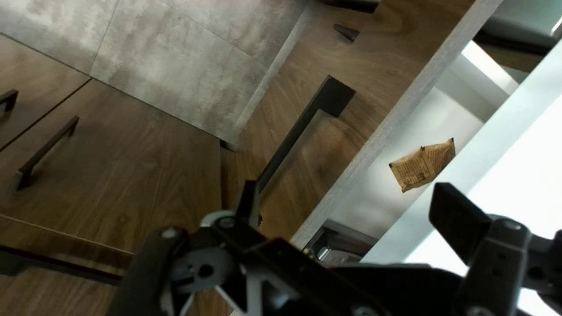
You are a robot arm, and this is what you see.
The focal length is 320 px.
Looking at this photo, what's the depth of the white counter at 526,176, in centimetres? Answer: 26.8 centimetres
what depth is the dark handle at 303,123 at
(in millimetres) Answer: 343 millimetres
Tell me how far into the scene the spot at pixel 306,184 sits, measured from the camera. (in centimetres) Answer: 34.0 centimetres
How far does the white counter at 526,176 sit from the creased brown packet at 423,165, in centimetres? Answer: 16.3 centimetres
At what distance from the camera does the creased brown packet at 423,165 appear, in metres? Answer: 0.430 metres
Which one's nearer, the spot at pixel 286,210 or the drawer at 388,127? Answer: the drawer at 388,127
